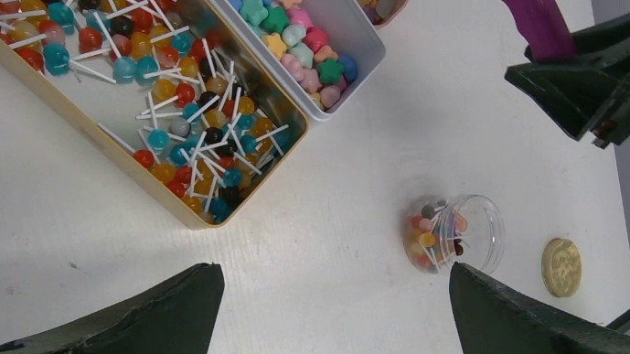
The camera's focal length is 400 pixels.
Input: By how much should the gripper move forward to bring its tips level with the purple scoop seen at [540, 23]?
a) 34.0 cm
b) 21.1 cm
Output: b
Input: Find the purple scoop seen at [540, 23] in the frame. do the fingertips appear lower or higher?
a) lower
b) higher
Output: a
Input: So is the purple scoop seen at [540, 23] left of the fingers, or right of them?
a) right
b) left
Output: a
